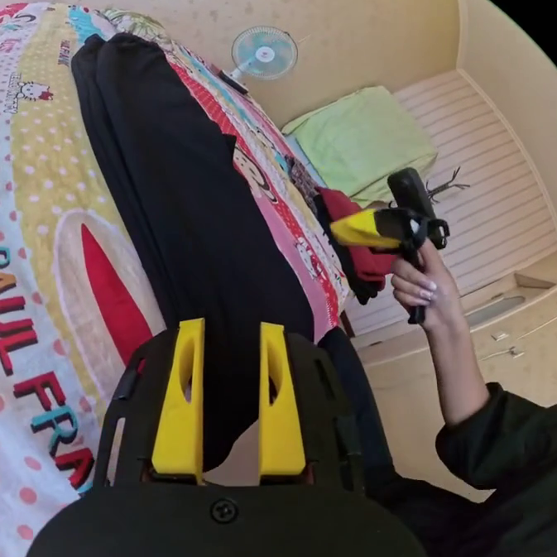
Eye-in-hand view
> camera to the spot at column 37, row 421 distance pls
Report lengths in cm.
5.0 centimetres.
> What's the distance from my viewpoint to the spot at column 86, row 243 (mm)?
120 millimetres.
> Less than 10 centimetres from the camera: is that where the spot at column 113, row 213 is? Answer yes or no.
No.
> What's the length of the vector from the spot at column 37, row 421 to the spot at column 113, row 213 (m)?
0.155 metres.
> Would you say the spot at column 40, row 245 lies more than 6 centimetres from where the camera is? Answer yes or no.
Yes.
